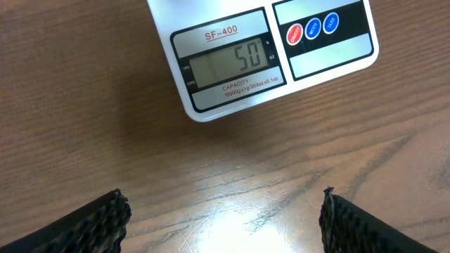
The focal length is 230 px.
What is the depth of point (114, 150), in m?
0.160
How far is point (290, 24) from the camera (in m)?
0.157
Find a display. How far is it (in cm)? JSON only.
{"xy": [241, 58], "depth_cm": 15.4}
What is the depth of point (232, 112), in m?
0.158
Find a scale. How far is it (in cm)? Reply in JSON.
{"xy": [252, 50], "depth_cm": 15.4}
